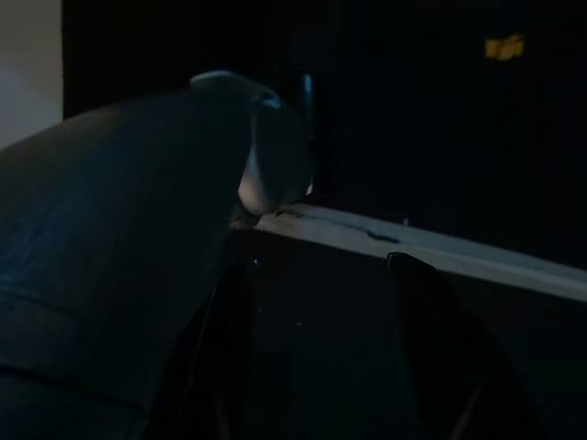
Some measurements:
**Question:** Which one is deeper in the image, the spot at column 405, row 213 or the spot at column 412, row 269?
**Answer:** The spot at column 405, row 213 lies farther out.

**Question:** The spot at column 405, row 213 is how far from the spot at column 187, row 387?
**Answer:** About 22.7 inches apart.

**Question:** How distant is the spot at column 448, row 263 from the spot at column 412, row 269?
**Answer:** Estimated: 21.3 inches.

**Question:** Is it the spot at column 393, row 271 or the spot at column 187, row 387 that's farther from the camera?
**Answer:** It's the spot at column 393, row 271.

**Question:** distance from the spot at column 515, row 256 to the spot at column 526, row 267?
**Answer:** The distance is about 0.9 inches.

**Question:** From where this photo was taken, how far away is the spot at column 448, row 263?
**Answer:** Close to 23.3 inches.

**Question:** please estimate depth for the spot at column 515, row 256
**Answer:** Estimated at 22.7 inches.

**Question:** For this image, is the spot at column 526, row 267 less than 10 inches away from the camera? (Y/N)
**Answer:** N.

